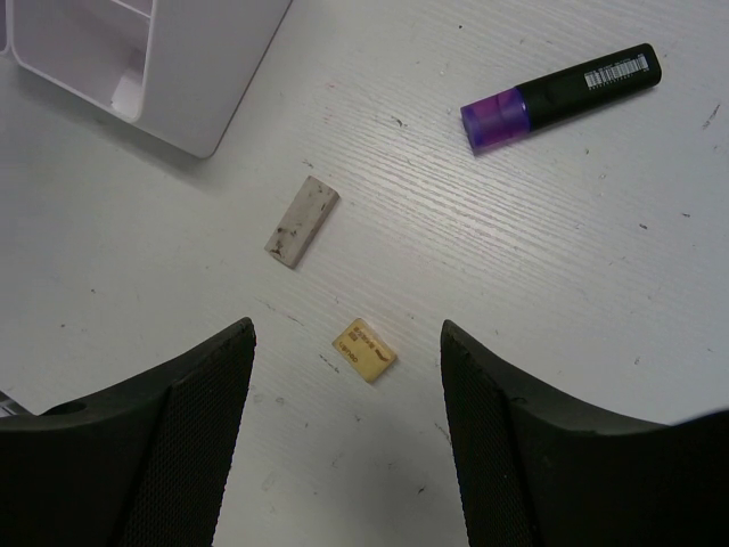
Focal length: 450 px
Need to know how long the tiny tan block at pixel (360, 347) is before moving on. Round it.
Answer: 3 cm
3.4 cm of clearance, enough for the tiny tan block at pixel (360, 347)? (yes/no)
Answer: yes
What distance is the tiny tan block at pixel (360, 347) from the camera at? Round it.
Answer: 26 cm
